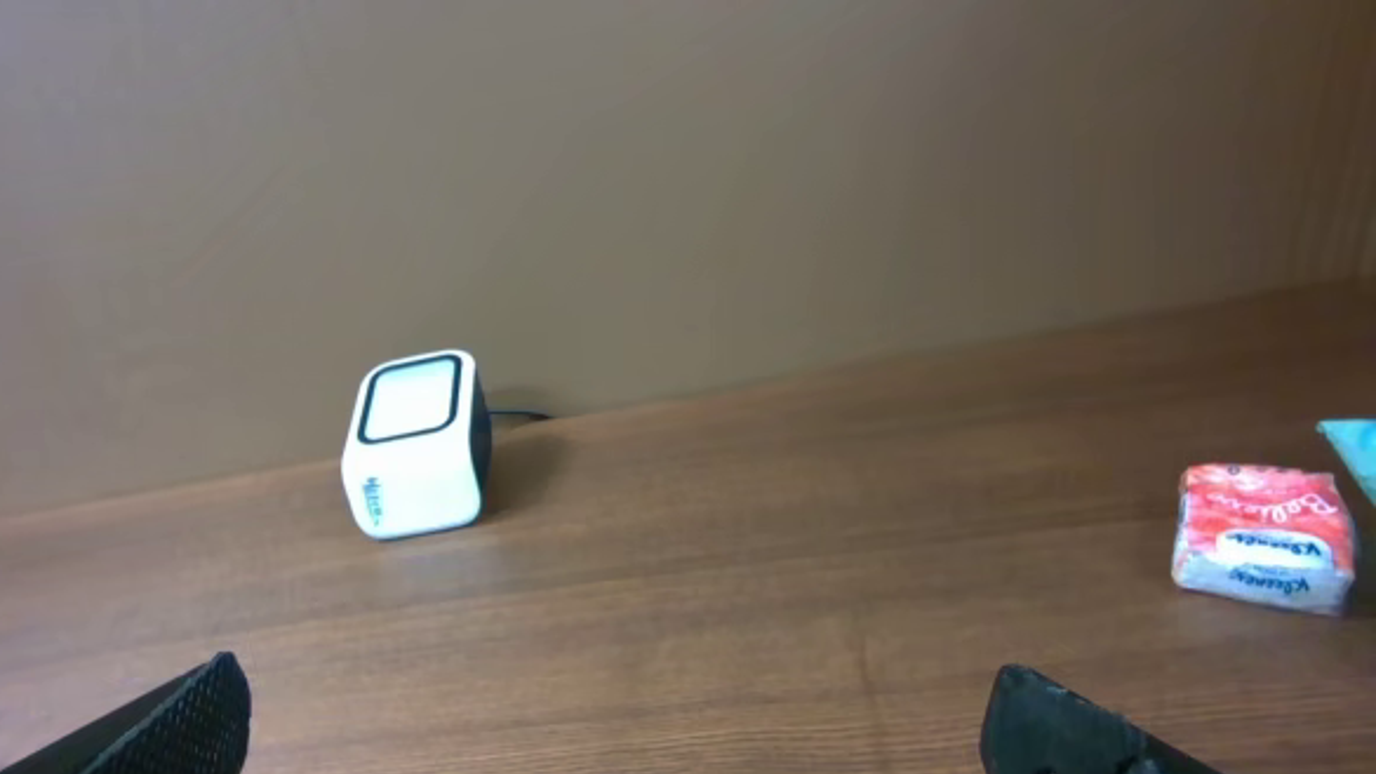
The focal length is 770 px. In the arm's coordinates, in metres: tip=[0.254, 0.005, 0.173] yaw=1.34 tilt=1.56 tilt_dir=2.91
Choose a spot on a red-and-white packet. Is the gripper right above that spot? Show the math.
Red-and-white packet: at (1268, 535)
Going straight down, the gripper lands: below the image
Error right in the image ≈ 0.254 m
Error up in the image ≈ 0.207 m
Image right, in the arm's axes = (cos(yaw), sin(yaw)) = (cos(1.34), sin(1.34)) = (0.229, 0.973)
Image up, in the arm's axes = (-sin(yaw), cos(yaw)) = (-0.973, 0.229)
Move = error right × image right + error up × image up = 0.254 × (0.229, 0.973) + 0.207 × (-0.973, 0.229) = (-0.143, 0.295) m
Goal = tip + move = (0.254, 0.005) + (-0.143, 0.295) = (0.111, 0.300) m
Length of the move = √((-0.143)² + 0.295²) = 0.328 m
Lined up (within 0.02 m)? 0.328 ≥ 0.02, so no
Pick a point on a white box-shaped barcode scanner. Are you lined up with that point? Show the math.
White box-shaped barcode scanner: at (419, 443)
Going straight down, the gripper lands: below the image
Error right in the image ≈ -0.162 m
Error up in the image ≈ 0.382 m
Image right, in the arm's axes = (cos(yaw), sin(yaw)) = (cos(1.34), sin(1.34)) = (0.229, 0.973)
Image up, in the arm's axes = (-sin(yaw), cos(yaw)) = (-0.973, 0.229)
Move = error right × image right + error up × image up = -0.162 × (0.229, 0.973) + 0.382 × (-0.973, 0.229) = (-0.409, -0.070) m
Goal = tip + move = (0.254, 0.005) + (-0.409, -0.070) = (-0.155, -0.065) m
Length of the move = √((-0.409)² + (-0.070)²) = 0.415 m
Lined up (within 0.02 m)? 0.415 ≥ 0.02, so no
